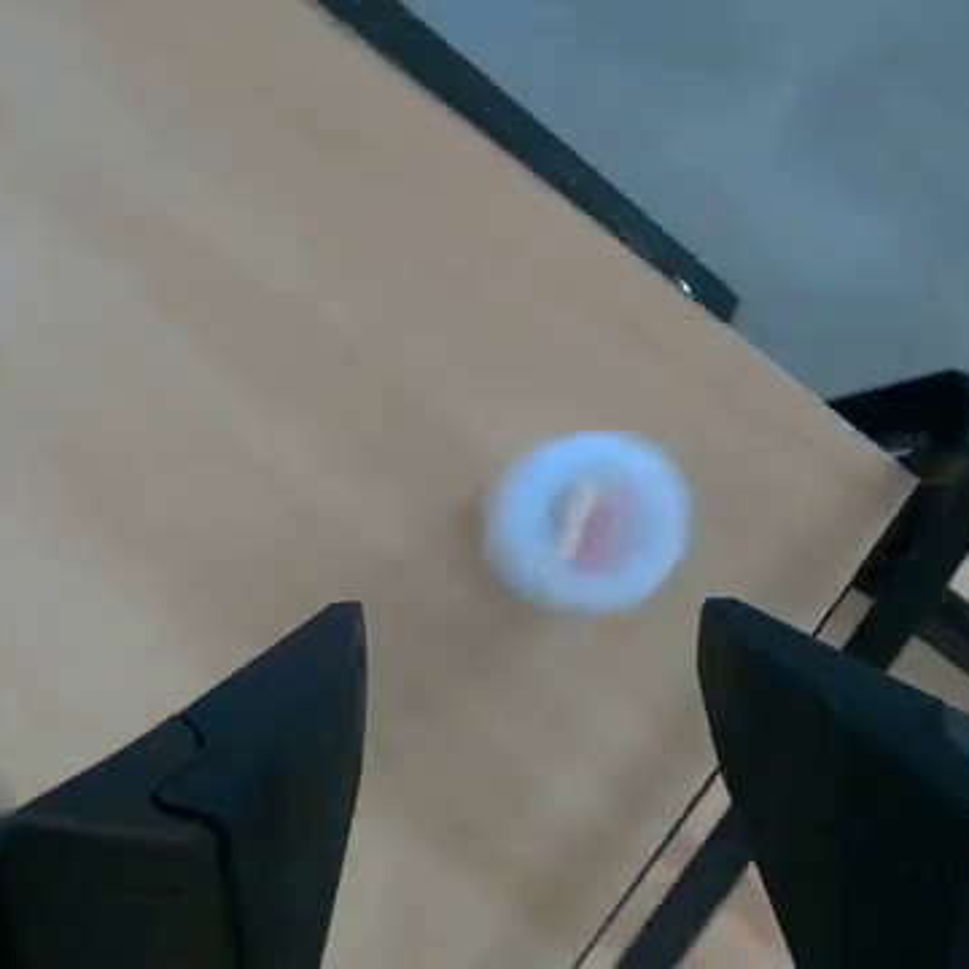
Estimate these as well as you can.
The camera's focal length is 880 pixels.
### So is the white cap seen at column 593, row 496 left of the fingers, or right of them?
right

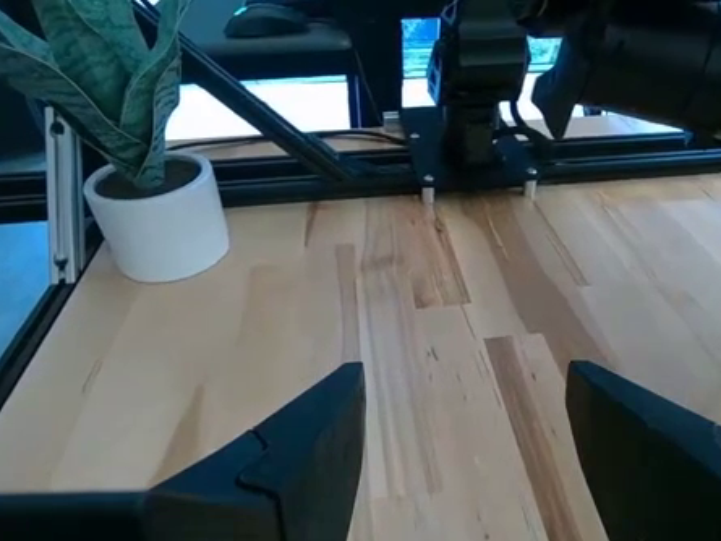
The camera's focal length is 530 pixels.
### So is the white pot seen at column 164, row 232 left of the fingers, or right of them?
left

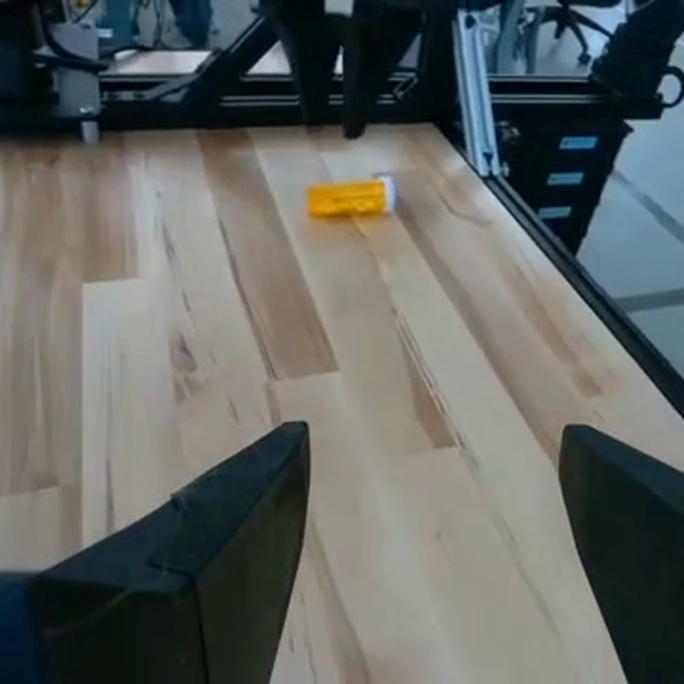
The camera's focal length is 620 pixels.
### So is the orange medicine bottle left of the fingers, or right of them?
left

